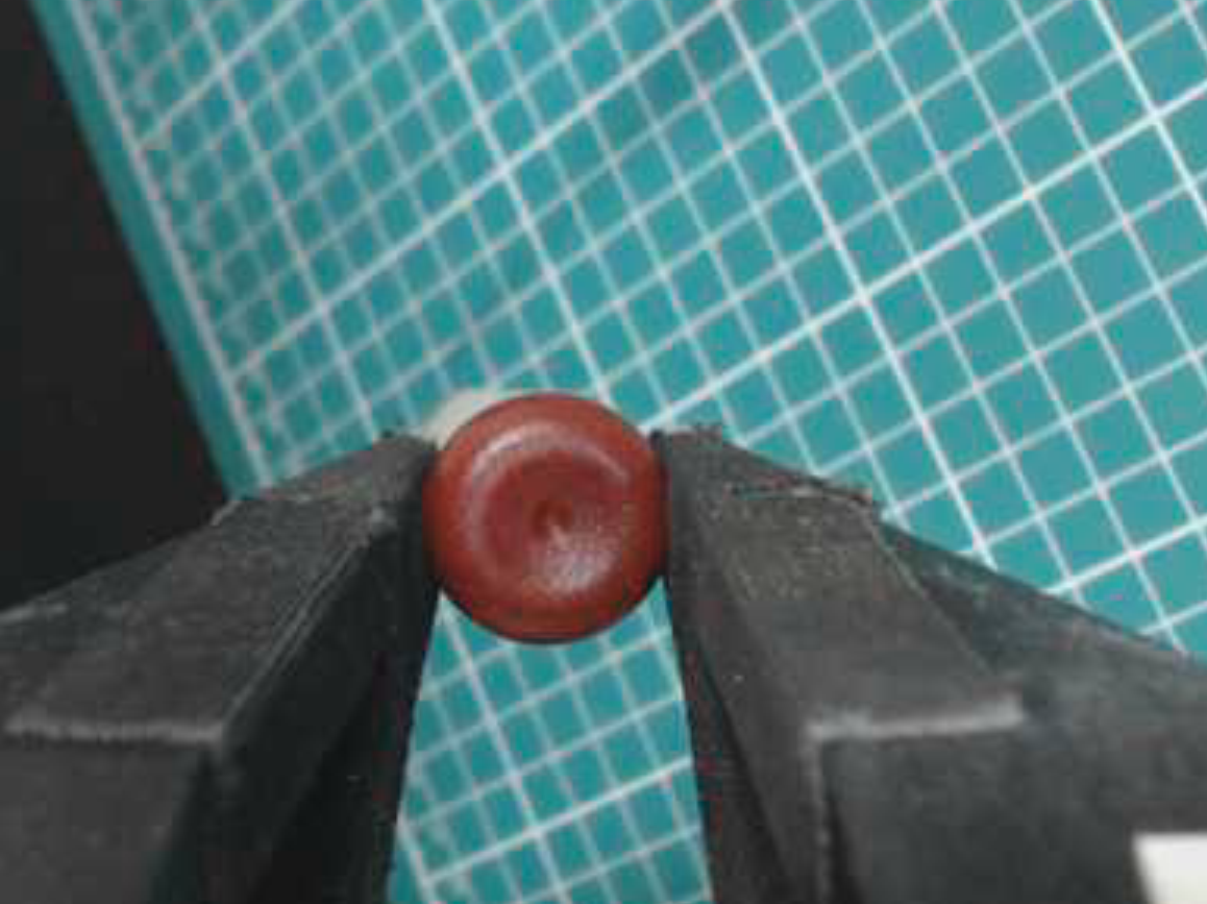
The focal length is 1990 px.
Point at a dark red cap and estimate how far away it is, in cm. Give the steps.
Location: (545, 517)
Edge pixels: (544, 392), (544, 642)
Size in the image = 642 - 392 = 250 px
True size ≈ 1.8 cm
Distance = focal length * true size / size in the image = 1990 * 1.8 / 250 = 14.3 cm
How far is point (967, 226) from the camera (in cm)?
28.2
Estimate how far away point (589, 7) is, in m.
0.322
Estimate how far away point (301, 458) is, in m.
0.371
